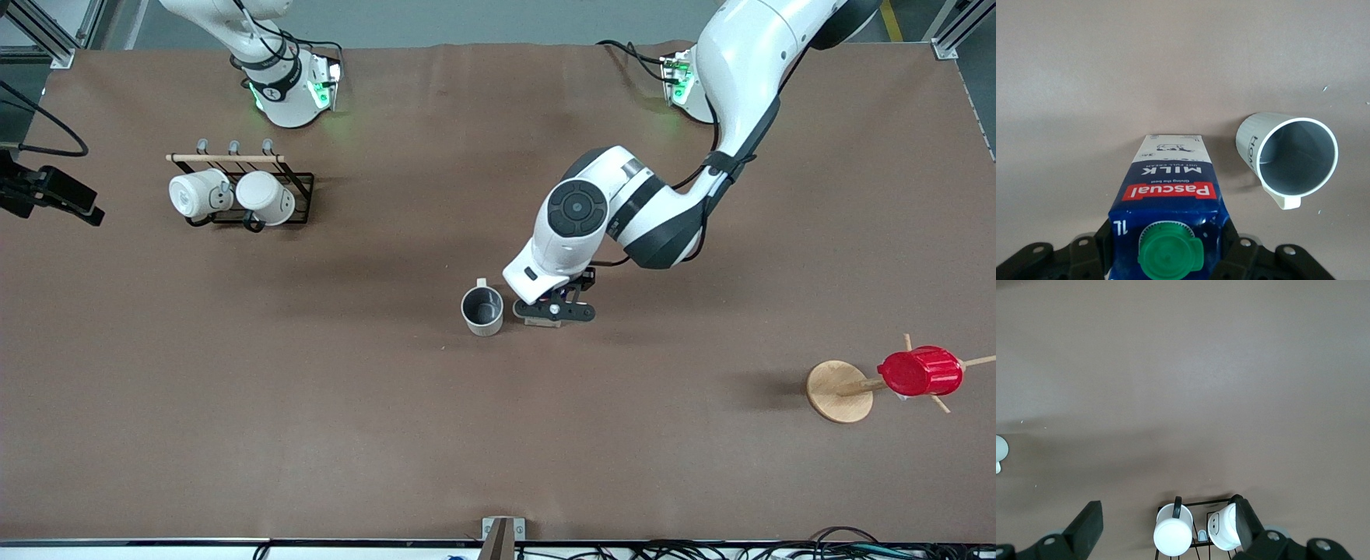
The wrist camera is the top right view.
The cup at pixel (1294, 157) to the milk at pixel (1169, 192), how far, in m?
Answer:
0.212
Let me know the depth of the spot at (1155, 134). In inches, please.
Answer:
12.2
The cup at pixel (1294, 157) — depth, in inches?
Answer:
11.4
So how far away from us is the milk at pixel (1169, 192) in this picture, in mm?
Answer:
138
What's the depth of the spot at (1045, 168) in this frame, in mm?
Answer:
318
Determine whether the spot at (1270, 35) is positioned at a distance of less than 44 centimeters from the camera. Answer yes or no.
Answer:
yes
